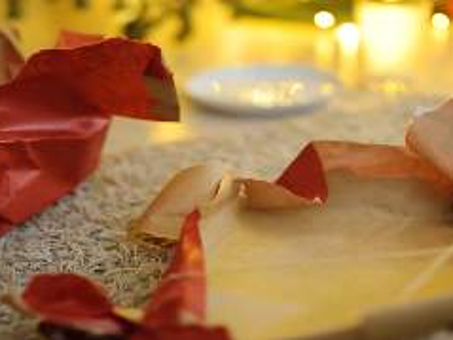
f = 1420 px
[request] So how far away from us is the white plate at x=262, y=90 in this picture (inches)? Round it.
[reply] roughly 74in
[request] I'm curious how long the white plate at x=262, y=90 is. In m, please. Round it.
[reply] roughly 0.20m
